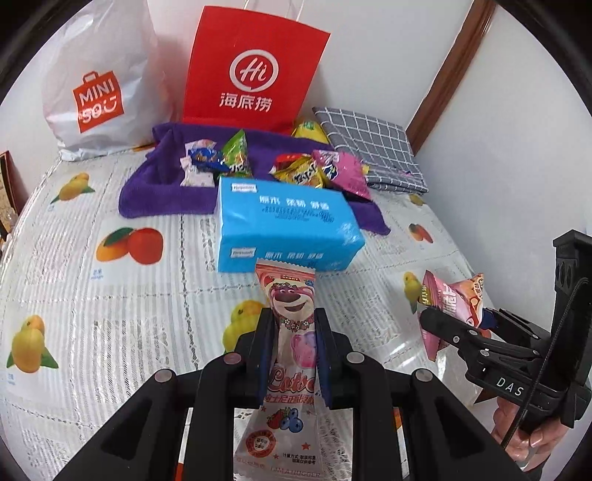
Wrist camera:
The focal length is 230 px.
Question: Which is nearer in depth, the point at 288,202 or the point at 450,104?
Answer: The point at 288,202

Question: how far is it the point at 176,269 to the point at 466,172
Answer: About 29.8 in

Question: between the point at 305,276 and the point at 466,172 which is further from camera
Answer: The point at 466,172

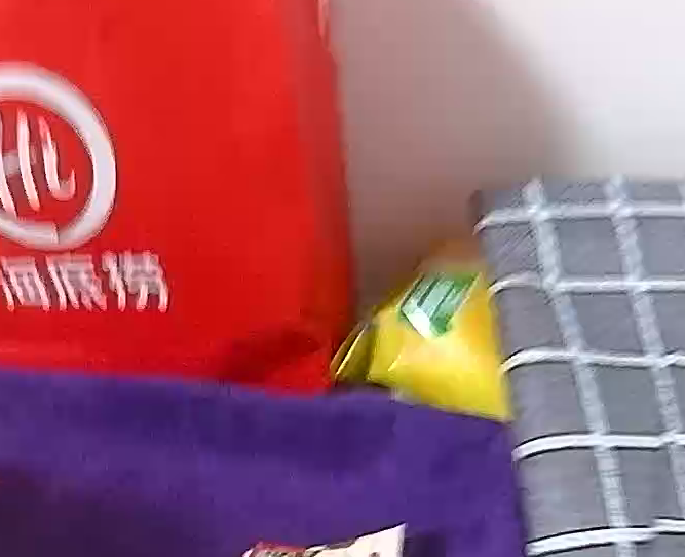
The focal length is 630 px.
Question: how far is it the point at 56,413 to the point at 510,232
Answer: About 9.6 in

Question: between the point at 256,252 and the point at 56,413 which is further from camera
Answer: The point at 56,413

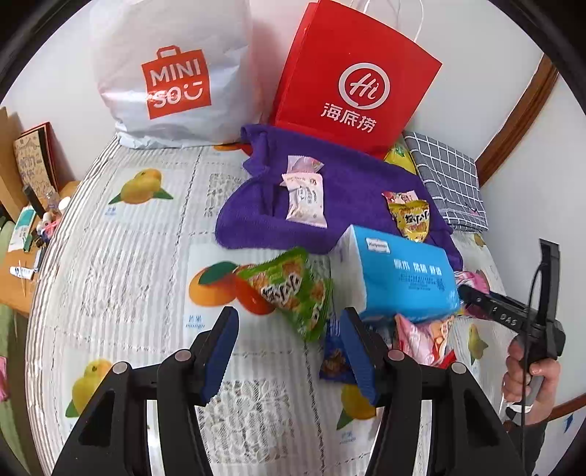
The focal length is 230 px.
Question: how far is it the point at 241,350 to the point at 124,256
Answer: About 5.8 in

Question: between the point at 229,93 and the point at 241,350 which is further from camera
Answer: The point at 229,93

